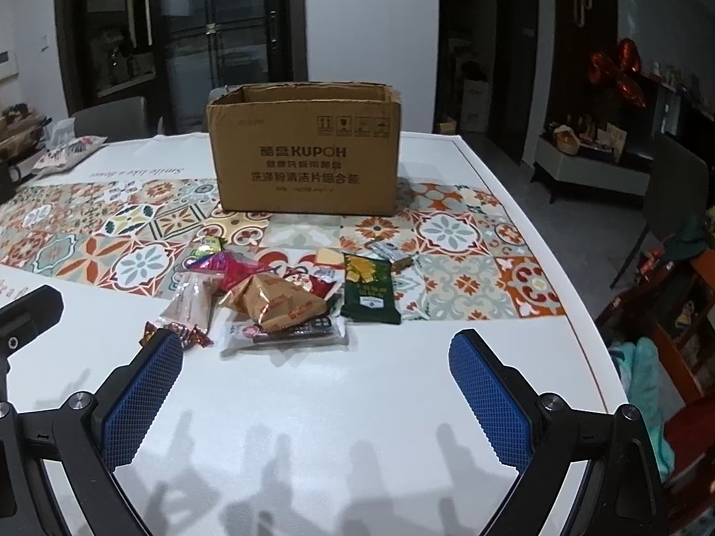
Q: Can you tell how far the green cracker packet at <369, 285> is from the camera in centimeters?
A: Around 29.6 cm
Q: Edge to edge, how wide is the green cracker packet at <369, 285> in centimeters?
A: Around 4.6 cm
